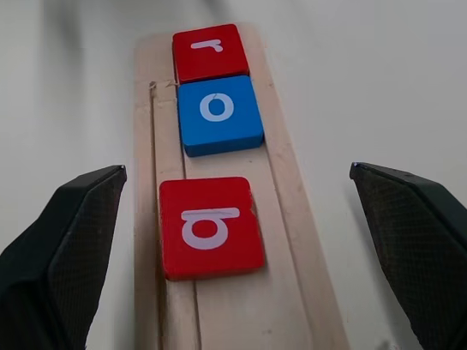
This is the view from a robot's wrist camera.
Give your best guess for how wide the blue block at pixel (220, 120) is. I need it in inches.
Answer: About 1.3 inches.
I want to know how far the wooden tray at pixel (279, 307) is from the camera. I need it in inches.
Answer: Somewhere near 4.3 inches.
